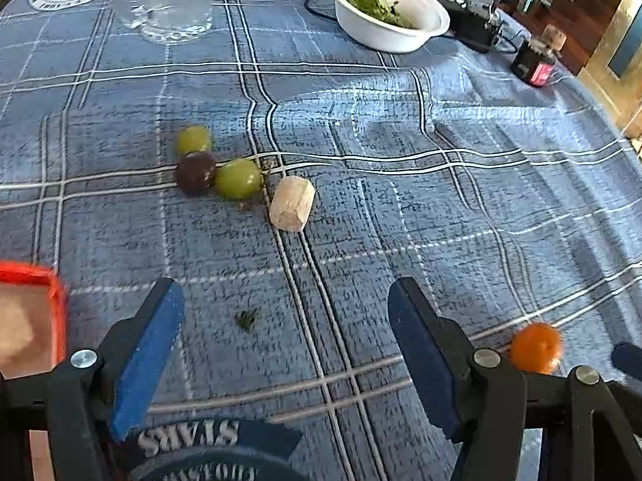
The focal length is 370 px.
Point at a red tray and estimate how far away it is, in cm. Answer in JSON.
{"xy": [53, 292], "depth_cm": 15.4}
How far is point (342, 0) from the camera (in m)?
0.358
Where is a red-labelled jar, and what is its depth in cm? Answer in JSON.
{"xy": [537, 65], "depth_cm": 40.9}
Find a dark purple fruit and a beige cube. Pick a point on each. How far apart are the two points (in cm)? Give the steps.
Dark purple fruit: at (195, 172), depth ~ 22.6 cm
Beige cube: at (292, 202), depth ~ 22.2 cm
Difference across the image ~ 6.2 cm
Depth difference = 22.6 - 22.2 = 0.4 cm
Distance = sqrt(difference across the image**2 + depth difference**2) = sqrt(6.2**2 + 0.4**2) = 6.2 cm
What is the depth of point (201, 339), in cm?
18.0
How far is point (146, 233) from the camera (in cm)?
21.5
